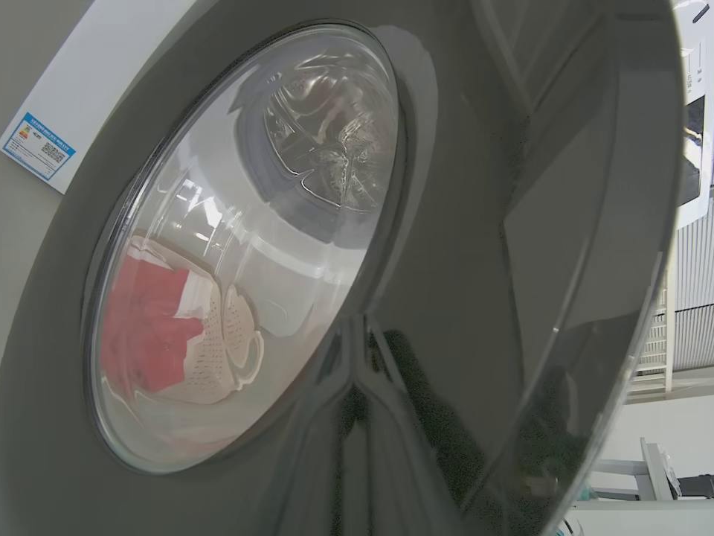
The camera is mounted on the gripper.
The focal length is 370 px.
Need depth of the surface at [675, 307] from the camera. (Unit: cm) 155.8
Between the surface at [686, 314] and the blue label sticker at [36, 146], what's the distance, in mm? 2266
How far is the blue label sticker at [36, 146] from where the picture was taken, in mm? 445
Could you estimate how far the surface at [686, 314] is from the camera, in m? 1.595
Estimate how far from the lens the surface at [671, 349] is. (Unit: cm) 174.8
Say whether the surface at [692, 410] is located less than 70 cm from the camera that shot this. Nope.
